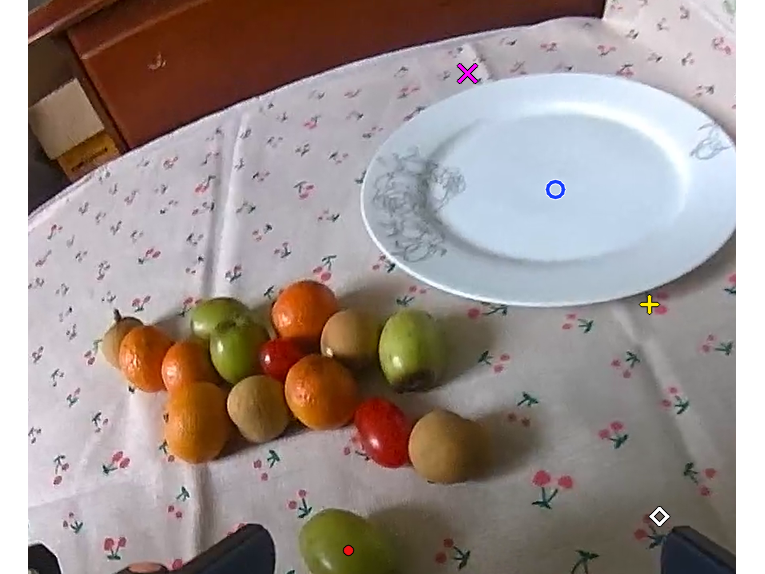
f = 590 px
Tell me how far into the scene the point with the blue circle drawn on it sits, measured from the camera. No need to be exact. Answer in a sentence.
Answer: The estimated depth of the point with the blue circle drawn on it from the camera is 31 cm.
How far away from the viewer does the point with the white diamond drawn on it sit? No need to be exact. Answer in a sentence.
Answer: Along the camera's viewing axis, the point with the white diamond drawn on it is 18 cm out.
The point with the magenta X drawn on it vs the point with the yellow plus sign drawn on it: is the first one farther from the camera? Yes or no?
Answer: Yes
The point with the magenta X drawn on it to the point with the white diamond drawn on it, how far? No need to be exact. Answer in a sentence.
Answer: The actual distance between the point with the magenta X drawn on it and the point with the white diamond drawn on it is close to 35 cm.
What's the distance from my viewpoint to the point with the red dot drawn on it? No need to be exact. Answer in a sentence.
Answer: In camera coordinates, the point with the red dot drawn on it has a depth of 18 cm.
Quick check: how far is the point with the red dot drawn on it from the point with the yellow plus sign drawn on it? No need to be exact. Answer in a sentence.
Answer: The 3D distance between the point with the red dot drawn on it and the point with the yellow plus sign drawn on it comes to 16 cm.
